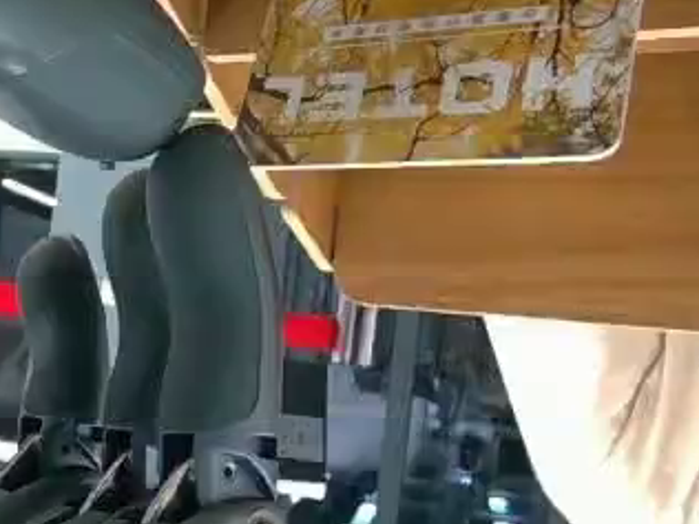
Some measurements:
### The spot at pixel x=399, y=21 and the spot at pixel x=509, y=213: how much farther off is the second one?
3.5 inches

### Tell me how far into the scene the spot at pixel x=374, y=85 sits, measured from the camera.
5.5 inches

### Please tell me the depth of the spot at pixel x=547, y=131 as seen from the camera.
5.0 inches

